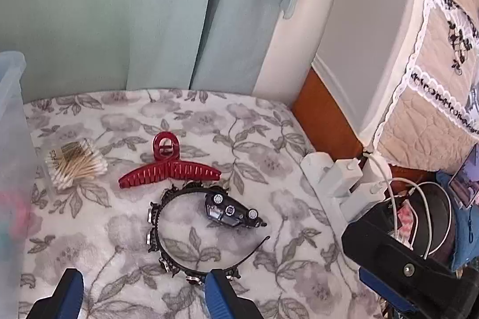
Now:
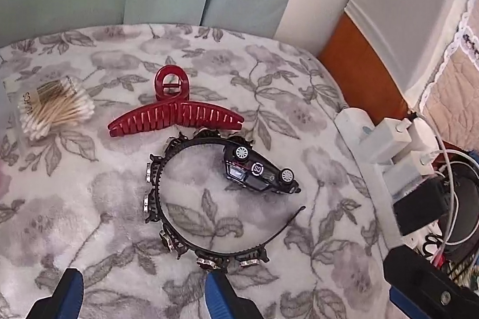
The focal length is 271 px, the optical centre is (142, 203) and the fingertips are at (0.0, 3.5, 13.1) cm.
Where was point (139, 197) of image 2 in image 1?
[143, 234]
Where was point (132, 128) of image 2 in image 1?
[136, 181]
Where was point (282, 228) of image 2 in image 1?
[250, 254]
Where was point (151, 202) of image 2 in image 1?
[152, 237]
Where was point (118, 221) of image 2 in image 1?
[128, 252]
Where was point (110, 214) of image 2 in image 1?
[122, 247]
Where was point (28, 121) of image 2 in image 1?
[57, 175]
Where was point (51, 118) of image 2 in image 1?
[74, 173]
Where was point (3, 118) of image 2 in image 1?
[32, 169]
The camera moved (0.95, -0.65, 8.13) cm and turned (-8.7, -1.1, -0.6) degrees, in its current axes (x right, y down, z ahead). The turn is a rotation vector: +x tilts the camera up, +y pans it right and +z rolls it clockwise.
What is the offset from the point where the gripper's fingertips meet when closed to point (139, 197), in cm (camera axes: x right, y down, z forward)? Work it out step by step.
Match in image 1: (143, 234)
Lens distortion: small
Corrected for the turn = (143, 234) rotated by (8.7, 1.1, 0.6) degrees = (148, 193)
Shift in x = 148 - 139 = 9 px, too small to triangulate
Depth by eye ≈ 22.8 cm
Right of the camera = (x - centre x) * depth / focal length = (139 - 142) * 22.8 / 271 = -0.3 cm
Down from the camera = (y - centre y) * depth / focal length = (197 - 203) * 22.8 / 271 = -0.5 cm
From the fingertips = (right, down, depth) - fingertips = (-0.3, -0.5, 22.8) - (0.0, 3.5, 13.1) = (-0.3, -4.0, 9.7) cm
Is that point where the fingertips would close? no
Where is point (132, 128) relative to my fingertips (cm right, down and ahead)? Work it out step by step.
Match in image 1: (136, 181)
Lens distortion: too large to triangulate
Depth by eye ≈ 24.6 cm
Right of the camera ≈ -0.9 cm
Down from the camera ≈ -7.1 cm
From the fingertips = (right, down, depth) - fingertips = (-0.9, -7.1, 24.6) - (0.0, 3.5, 13.1) = (-0.9, -10.6, 11.5) cm
Is that point where the fingertips would close? no
